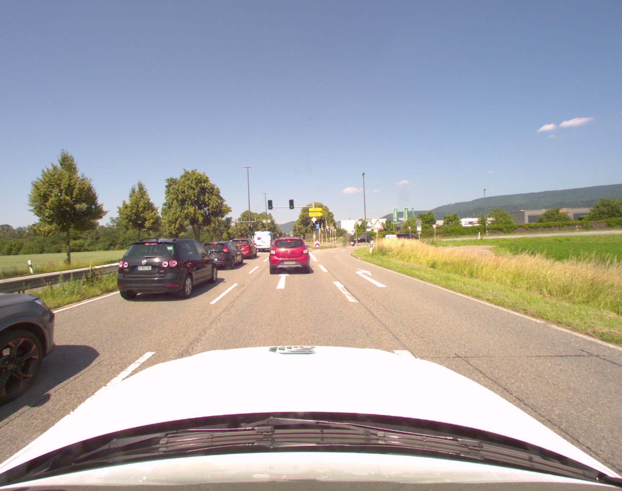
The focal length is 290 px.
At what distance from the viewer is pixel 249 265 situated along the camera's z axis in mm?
16336

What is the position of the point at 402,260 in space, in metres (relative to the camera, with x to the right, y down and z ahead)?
(5.07, 0.84, 16.71)

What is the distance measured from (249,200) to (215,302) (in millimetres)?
37005

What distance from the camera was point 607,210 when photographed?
6643 cm

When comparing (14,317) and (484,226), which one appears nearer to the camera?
(14,317)

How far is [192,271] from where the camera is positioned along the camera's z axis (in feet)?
24.8

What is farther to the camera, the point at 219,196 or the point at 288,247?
the point at 219,196

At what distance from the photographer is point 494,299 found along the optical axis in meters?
6.79

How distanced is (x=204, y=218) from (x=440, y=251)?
56.0 m

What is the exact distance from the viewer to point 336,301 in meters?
6.88

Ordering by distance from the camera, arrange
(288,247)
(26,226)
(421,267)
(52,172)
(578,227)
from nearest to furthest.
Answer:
(288,247)
(421,267)
(26,226)
(52,172)
(578,227)

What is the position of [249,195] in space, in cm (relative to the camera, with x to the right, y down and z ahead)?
(-941, -743, 4222)

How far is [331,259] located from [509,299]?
1308cm

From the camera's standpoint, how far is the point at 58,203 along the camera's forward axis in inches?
932

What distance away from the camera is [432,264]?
14228mm

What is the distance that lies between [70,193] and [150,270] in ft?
84.9

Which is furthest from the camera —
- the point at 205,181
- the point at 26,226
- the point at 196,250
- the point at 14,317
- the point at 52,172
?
the point at 205,181

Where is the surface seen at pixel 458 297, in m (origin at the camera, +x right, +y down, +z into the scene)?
(3.45, 1.22, 7.16)

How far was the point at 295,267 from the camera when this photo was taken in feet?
41.3

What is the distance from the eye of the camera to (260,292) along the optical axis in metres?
8.10

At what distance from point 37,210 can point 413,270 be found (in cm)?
3093

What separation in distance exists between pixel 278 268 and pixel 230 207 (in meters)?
52.4

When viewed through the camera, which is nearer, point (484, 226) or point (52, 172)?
point (52, 172)
